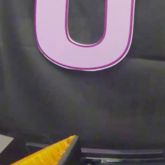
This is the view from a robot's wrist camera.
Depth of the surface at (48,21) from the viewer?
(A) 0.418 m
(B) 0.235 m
A

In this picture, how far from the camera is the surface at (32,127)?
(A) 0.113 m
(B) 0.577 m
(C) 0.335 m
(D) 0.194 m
B

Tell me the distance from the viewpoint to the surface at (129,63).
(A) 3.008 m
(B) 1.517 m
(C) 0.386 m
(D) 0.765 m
C

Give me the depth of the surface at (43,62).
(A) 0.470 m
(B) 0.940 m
A

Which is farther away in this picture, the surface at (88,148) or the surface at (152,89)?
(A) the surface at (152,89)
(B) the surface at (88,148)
B

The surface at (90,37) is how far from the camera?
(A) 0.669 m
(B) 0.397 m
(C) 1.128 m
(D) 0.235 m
B

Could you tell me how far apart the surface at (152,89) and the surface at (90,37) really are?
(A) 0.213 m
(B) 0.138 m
A

